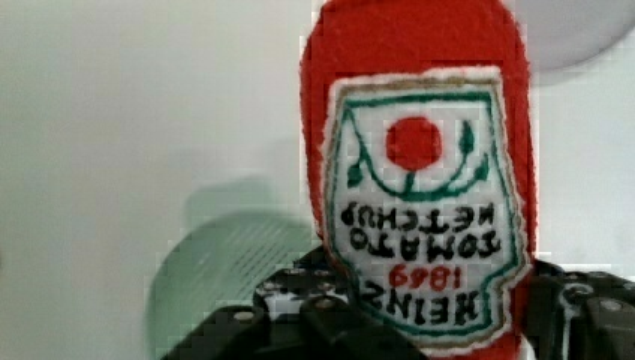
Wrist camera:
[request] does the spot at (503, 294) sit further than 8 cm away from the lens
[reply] yes
